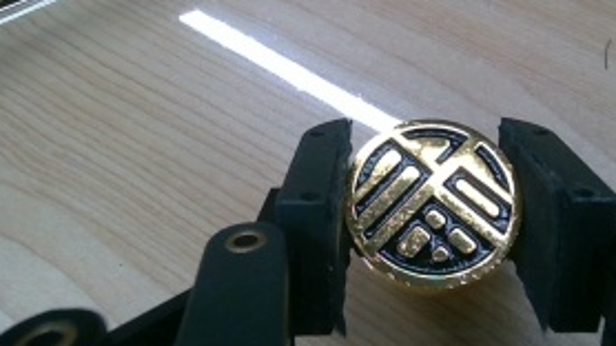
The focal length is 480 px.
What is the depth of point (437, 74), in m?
0.142
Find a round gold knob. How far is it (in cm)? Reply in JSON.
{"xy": [433, 194], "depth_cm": 7.9}
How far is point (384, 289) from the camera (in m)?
0.114
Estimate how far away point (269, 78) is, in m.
0.145
